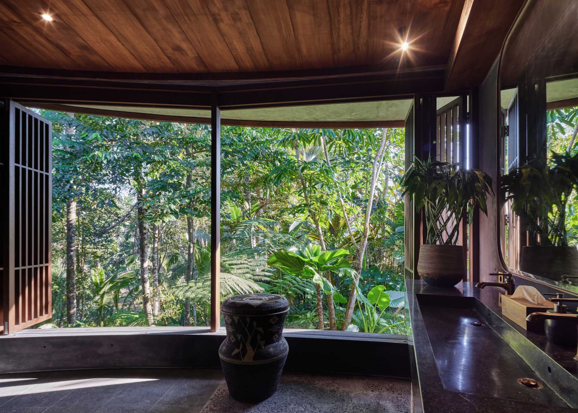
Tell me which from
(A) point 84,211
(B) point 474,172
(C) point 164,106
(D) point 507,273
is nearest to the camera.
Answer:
(D) point 507,273

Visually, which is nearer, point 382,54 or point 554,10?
point 554,10

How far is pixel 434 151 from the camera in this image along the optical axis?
8.01ft

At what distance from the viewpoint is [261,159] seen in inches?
222

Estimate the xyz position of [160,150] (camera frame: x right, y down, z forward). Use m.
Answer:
(-2.02, -0.88, 5.45)

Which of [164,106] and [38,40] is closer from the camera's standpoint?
[38,40]

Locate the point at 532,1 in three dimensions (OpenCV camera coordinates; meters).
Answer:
(0.87, -0.73, 1.23)

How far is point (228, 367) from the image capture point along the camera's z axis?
2.12m

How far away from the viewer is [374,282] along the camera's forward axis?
21.1 ft

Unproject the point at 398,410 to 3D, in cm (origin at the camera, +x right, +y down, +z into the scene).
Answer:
(64, 120, 204)

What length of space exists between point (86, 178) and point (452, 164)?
5939mm

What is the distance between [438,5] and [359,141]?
3665 mm

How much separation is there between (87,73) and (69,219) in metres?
4.10

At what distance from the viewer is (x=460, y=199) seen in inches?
66.2

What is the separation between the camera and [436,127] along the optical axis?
2.51 metres

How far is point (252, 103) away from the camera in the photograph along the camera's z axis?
281 cm

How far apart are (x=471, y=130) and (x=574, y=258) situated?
1605mm

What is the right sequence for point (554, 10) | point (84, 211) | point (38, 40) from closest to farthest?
point (554, 10) → point (38, 40) → point (84, 211)

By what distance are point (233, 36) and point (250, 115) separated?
1.23 m

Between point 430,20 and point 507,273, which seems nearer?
point 507,273

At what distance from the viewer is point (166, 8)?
184 cm

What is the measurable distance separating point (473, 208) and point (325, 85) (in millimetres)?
1378

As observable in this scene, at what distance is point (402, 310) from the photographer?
6.01 m
